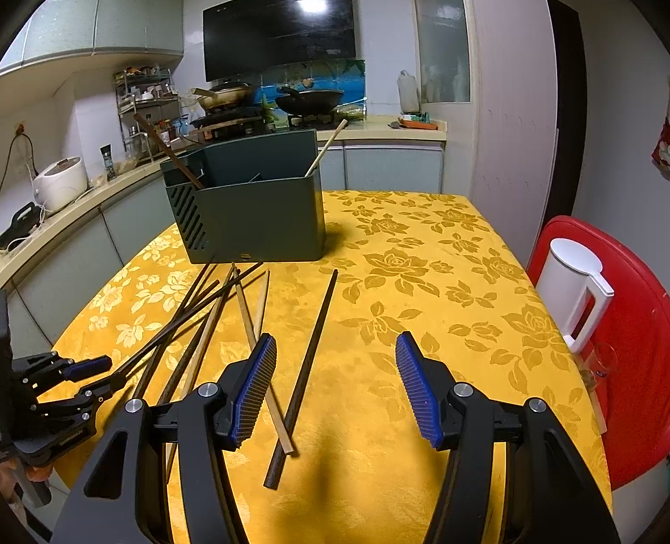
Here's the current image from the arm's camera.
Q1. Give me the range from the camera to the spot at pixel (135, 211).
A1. about 82.6 centimeters

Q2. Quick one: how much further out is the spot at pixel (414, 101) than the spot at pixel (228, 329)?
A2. about 87.5 centimeters

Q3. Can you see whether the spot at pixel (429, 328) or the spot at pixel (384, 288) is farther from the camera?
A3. the spot at pixel (384, 288)

